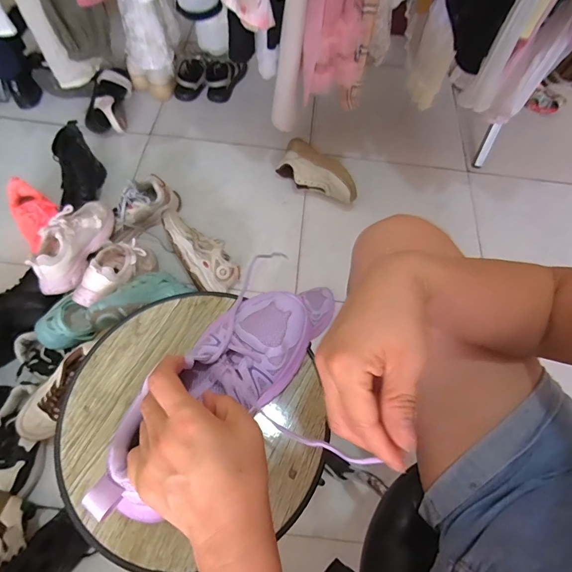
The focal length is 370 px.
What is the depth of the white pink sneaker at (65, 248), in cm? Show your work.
Opposite edges: (102, 202), (40, 290)
Physical size across the view ≈ 23.2 cm
Size in the image = √((102 − 40)² + (290 − 202)²) = 108 px
Depth = focal length × physical size / size in the image = 370 × 23.2 / 108 = 79.5 cm
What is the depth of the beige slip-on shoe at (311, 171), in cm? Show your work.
Opposite edges: (285, 153), (356, 196)
Physical size across the view ≈ 22.9 cm
Size in the image = √((356 − 285)² + (196 − 153)²) = 83 px
Depth = focal length × physical size / size in the image = 370 × 22.9 / 83 = 102.1 cm
